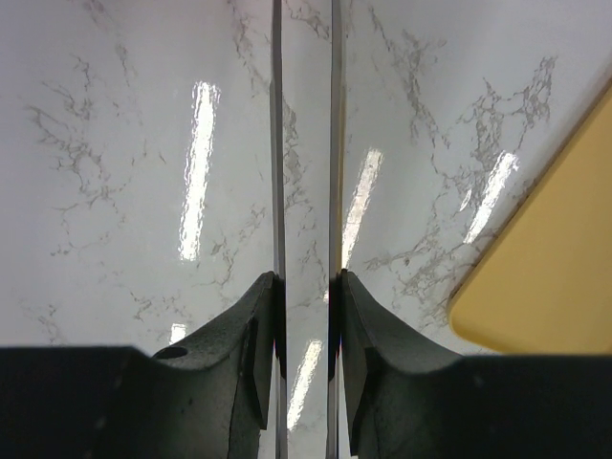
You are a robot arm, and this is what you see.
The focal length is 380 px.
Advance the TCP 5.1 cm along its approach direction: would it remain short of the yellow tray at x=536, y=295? Yes.
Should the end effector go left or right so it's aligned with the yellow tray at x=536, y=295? Right.
